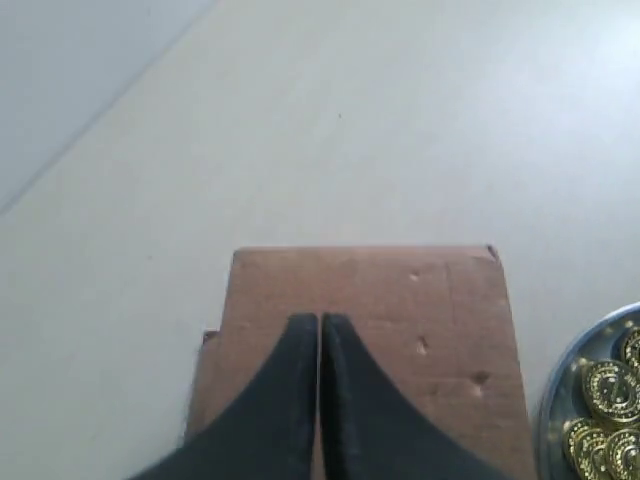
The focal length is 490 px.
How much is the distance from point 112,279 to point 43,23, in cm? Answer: Around 22.1 cm
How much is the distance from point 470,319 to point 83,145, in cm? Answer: Around 40.6 cm
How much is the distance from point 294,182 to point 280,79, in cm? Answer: Around 13.0 cm
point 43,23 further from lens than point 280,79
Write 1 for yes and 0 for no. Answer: 0
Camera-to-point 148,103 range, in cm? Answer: Around 49.4 cm
